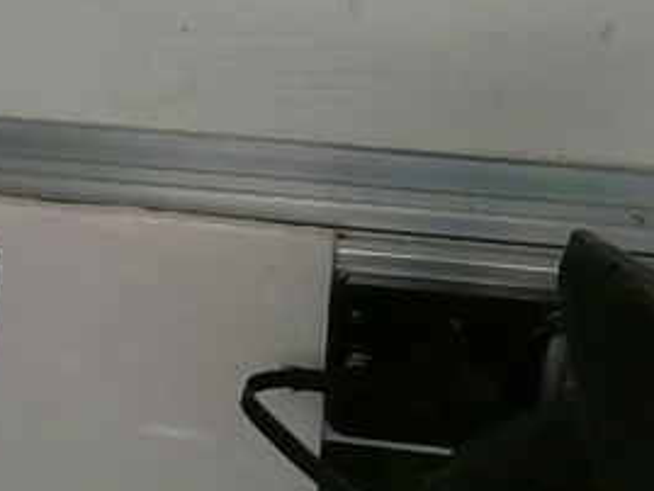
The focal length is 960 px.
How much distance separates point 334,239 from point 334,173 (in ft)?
0.086

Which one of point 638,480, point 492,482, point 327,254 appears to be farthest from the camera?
point 327,254

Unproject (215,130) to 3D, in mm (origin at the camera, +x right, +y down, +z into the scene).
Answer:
(-45, -46, 377)

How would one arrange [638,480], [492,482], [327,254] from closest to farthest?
[638,480] < [492,482] < [327,254]

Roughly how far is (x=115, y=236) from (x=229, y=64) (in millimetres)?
88

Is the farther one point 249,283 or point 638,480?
point 249,283

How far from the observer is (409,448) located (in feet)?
1.347

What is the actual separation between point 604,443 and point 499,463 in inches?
5.85

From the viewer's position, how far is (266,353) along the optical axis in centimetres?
40.3

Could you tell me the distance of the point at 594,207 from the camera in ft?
1.232

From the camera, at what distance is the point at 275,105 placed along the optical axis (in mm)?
369

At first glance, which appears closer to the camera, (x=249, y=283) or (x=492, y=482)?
(x=492, y=482)

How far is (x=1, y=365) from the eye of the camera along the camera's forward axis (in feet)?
1.395

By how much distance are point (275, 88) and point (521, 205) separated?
4.22 inches

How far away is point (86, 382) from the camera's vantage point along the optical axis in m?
0.422

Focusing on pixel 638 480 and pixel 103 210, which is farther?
pixel 103 210

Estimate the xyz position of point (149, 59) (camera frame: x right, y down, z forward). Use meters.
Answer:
(-0.070, -0.073, 0.370)

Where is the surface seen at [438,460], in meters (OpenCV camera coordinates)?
(0.047, 0.089, 0.410)

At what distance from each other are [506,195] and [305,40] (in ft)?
0.327

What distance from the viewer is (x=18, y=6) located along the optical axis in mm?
369

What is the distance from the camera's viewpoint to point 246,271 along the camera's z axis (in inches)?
15.38

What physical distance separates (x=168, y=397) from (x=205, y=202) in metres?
0.089

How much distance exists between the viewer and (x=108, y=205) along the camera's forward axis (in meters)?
0.397
